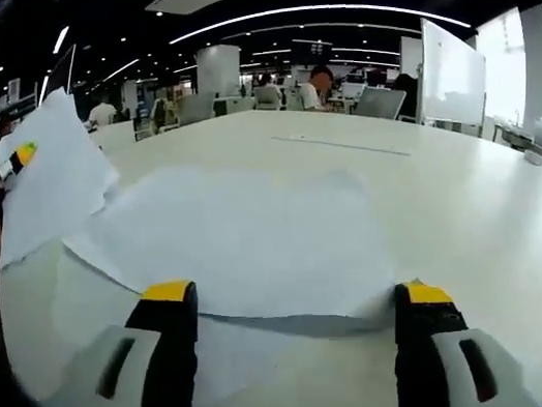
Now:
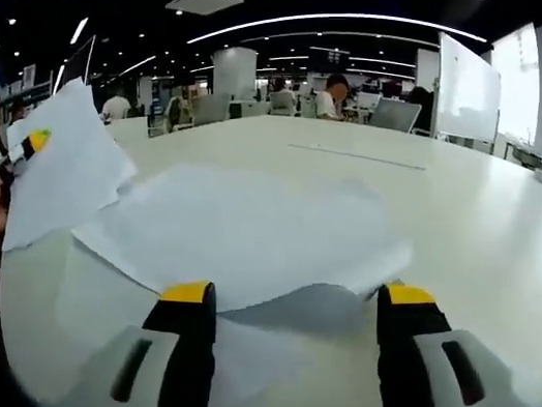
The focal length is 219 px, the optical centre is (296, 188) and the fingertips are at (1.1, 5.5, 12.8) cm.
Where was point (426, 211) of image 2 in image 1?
[414, 197]
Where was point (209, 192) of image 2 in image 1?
[195, 191]
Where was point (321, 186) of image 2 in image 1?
[307, 178]
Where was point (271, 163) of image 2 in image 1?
[257, 158]
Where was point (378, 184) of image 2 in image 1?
[364, 173]
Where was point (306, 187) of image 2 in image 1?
[292, 180]
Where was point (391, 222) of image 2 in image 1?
[378, 209]
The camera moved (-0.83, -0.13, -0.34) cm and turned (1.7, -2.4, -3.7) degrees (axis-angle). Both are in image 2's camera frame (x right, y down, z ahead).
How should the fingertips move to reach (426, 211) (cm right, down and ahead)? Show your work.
Match in image 1: (414, 197)
Lens distortion: too large to triangulate
Depth by eye ≈ 22.0 cm
Right of the camera ≈ 15.1 cm
Down from the camera ≈ 2.7 cm
From the fingertips = (right, down, depth) - fingertips = (15.1, 2.7, 22.0) - (1.1, 5.5, 12.8) = (14.0, -2.8, 9.2) cm
If I closed now, would that point be between the fingertips? no
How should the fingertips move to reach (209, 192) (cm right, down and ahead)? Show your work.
Match in image 1: (195, 191)
Lens distortion: small
Corrected for the turn = (195, 191) rotated by (-1.7, 2.4, 3.7) degrees = (206, 191)
Parallax in x = 206 - 209 = -3 px, too small to triangulate
Depth by eye ≈ 24.5 cm
Right of the camera ≈ -10.3 cm
Down from the camera ≈ 0.5 cm
From the fingertips = (right, down, depth) - fingertips = (-10.3, 0.5, 24.5) - (1.1, 5.5, 12.8) = (-11.4, -5.0, 11.7) cm
If I closed now, would that point be between the fingertips? no
